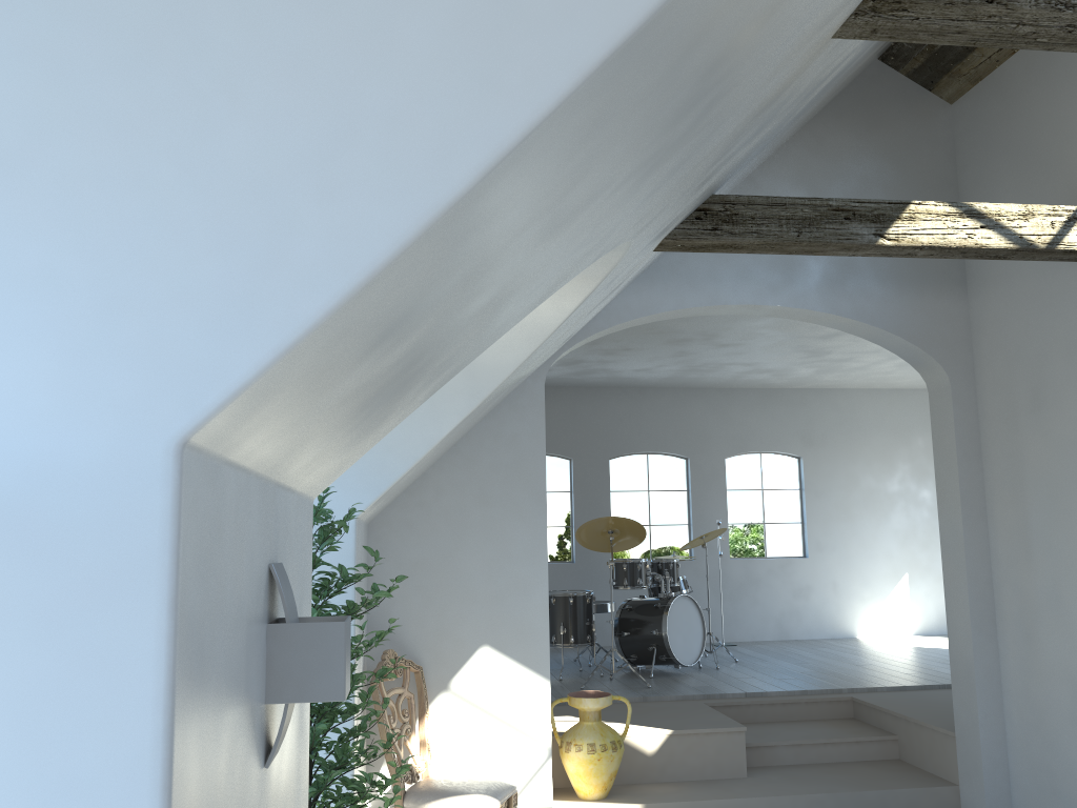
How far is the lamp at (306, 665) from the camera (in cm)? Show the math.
Edge pixels: (272, 562), (266, 768)
Real size ≈ 35.2 cm
Apparent size = √((272 − 266)² + (768 − 562)²) = 206 px
Focal length ≈ 930 px
Distance = focal length × real size ÷ apparent size = 930 × 35.2 ÷ 206 = 158.9 cm
